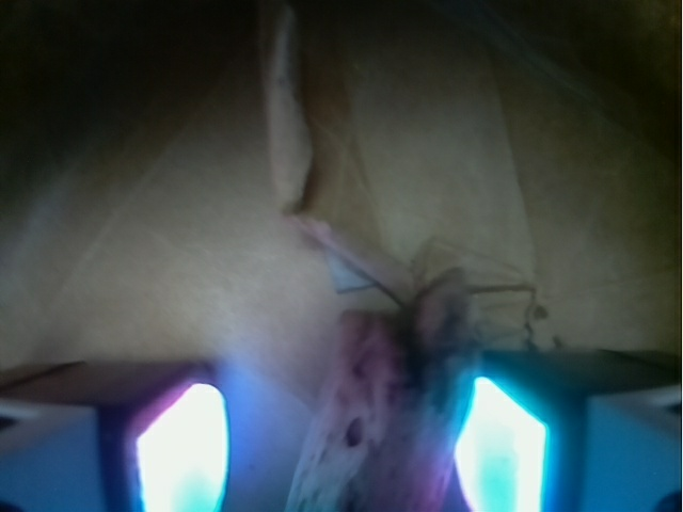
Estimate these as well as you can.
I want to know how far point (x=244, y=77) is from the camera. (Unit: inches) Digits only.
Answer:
3
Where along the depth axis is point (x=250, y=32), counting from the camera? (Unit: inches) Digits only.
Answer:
3
